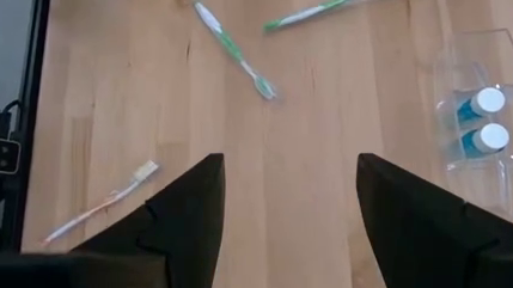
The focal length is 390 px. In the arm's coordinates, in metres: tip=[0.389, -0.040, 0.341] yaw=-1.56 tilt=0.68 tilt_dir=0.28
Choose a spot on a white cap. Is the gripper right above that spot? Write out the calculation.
White cap: at (488, 100)
Where the gripper would land: (334, 207)
Error right in the picture ≈ 0.144 m
Error up in the picture ≈ 0.088 m
Picture right, in the arm's axes = (cos(yaw), sin(yaw)) = (cos(-1.56), sin(-1.56)) = (0.011, -1.000)
Picture up, in the arm's axes = (-sin(yaw), cos(yaw)) = (1.000, 0.011)
Move = error right · picture right + error up · picture up = 0.144 · (0.011, -1.000) + 0.088 · (1.000, 0.011) = (0.090, -0.143) m
Target = tip + move = (0.389, -0.040) + (0.090, -0.143) = (0.479, -0.183) m
Distance to move = √(0.090² + (-0.143)²) = 0.169 m
Lined up (within 0.02 m)? 0.169 ≥ 0.02, so no
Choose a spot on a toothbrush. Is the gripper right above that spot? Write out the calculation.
Toothbrush: at (264, 87)
Where the gripper would land: (334, 207)
Error right in the picture ≈ -0.077 m
Error up in the picture ≈ 0.145 m
Picture right, in the arm's axes = (cos(yaw), sin(yaw)) = (cos(-1.56), sin(-1.56)) = (0.011, -1.000)
Picture up, in the arm's axes = (-sin(yaw), cos(yaw)) = (1.000, 0.011)
Move = error right · picture right + error up · picture up = -0.077 · (0.011, -1.000) + 0.145 · (1.000, 0.011) = (0.144, 0.079) m
Target = tip + move = (0.389, -0.040) + (0.144, 0.079) = (0.533, 0.039) m
Distance to move = √(0.144² + 0.079²) = 0.164 m
Lined up (within 0.02 m)? 0.164 ≥ 0.02, so no
